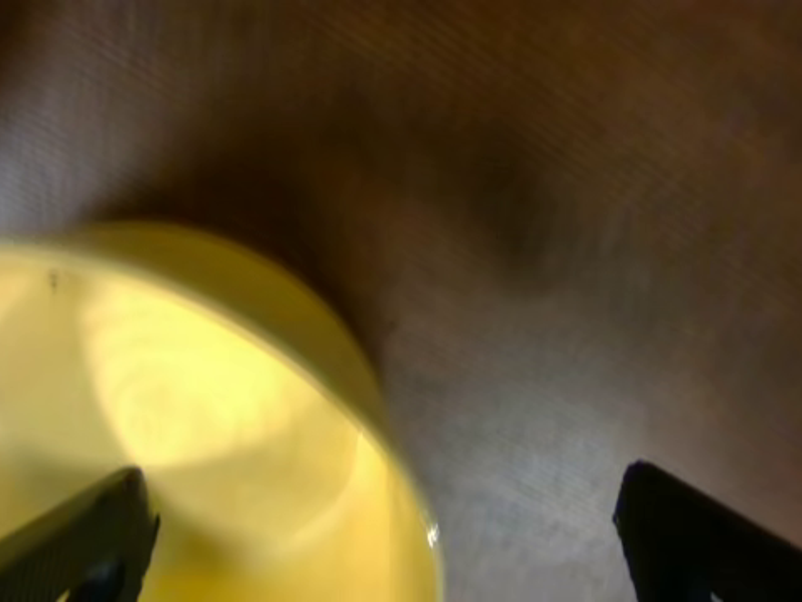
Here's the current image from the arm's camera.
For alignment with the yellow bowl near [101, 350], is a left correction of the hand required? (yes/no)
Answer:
Yes
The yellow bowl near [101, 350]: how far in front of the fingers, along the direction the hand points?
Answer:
3.4 cm
